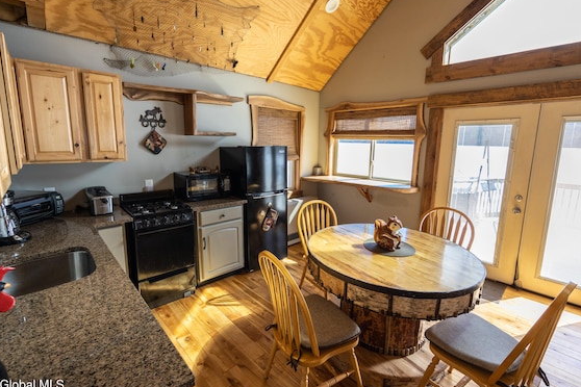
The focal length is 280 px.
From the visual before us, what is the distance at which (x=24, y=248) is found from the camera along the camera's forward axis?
1652mm

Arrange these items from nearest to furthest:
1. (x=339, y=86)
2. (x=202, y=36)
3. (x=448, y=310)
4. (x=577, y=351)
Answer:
(x=448, y=310), (x=577, y=351), (x=202, y=36), (x=339, y=86)

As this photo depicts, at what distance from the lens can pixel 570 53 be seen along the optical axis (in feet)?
7.48

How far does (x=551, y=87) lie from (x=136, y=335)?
3.44 meters

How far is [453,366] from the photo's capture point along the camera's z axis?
1.45 metres

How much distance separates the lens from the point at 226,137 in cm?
342

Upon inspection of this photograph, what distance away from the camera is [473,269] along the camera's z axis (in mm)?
1680

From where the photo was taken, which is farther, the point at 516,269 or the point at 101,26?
the point at 516,269

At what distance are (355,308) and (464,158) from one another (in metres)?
2.14

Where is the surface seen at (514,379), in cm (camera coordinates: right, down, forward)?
(99, 82, 125)

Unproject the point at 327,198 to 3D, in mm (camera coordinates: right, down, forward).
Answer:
(603, 66, 4491)

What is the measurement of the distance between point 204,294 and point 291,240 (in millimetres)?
1643

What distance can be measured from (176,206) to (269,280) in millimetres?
1570

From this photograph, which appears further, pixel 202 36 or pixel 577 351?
pixel 202 36

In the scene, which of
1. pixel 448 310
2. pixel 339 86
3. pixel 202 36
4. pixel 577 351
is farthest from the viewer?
pixel 339 86

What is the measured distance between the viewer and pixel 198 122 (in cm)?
316

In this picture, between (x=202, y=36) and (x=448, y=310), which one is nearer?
(x=448, y=310)

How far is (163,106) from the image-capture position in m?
2.90

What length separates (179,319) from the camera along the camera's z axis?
2451 mm

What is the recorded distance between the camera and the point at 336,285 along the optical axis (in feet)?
5.43

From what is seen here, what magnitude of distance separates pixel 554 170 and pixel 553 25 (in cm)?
129

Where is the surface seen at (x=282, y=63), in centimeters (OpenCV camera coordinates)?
(-10, -166, 345)

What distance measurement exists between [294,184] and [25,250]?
3.18 meters
